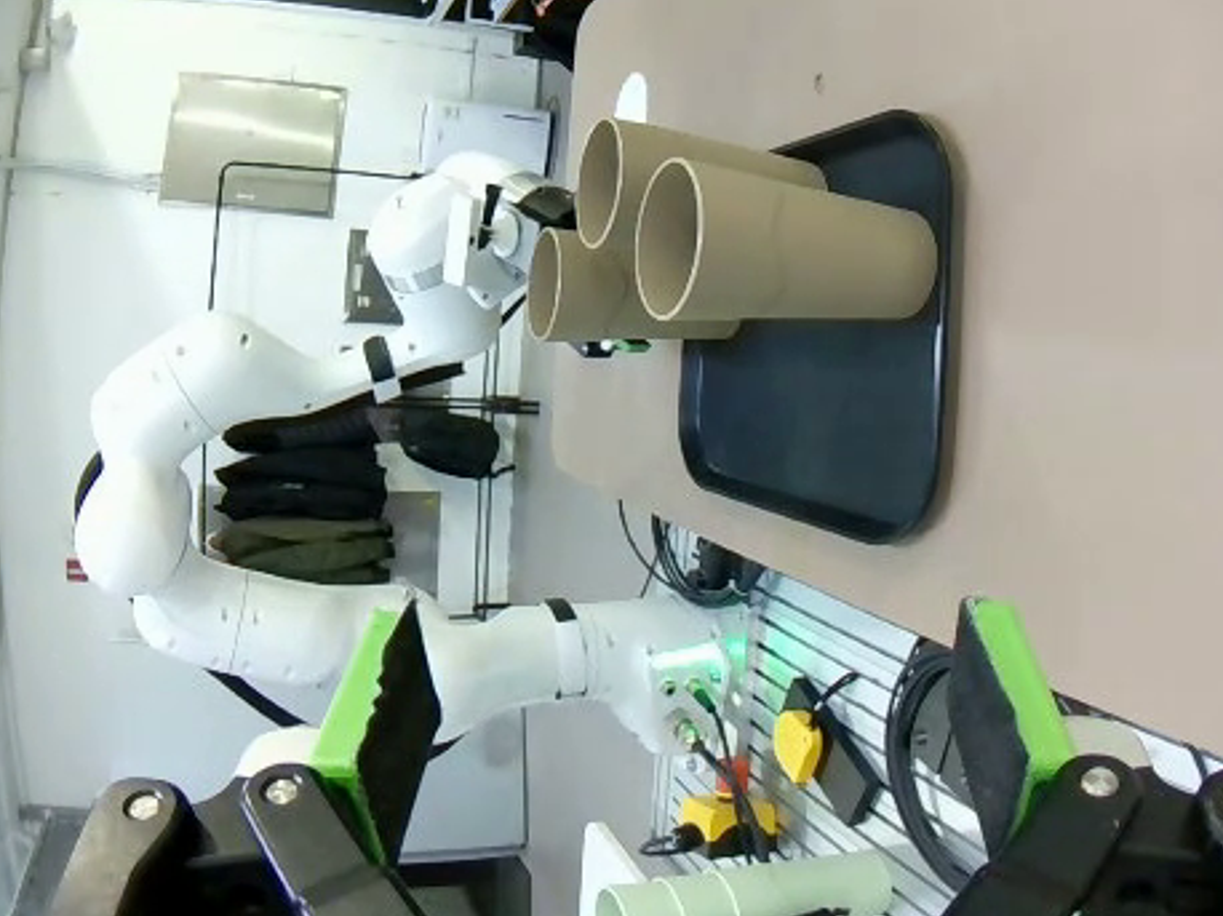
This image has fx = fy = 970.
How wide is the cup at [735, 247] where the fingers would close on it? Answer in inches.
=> 2.8 in.
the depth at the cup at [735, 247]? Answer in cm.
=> 47.9 cm.
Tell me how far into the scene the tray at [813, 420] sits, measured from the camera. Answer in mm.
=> 658 mm.
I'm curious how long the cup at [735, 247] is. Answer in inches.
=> 6.7 in.
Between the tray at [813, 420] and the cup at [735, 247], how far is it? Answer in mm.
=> 215 mm.
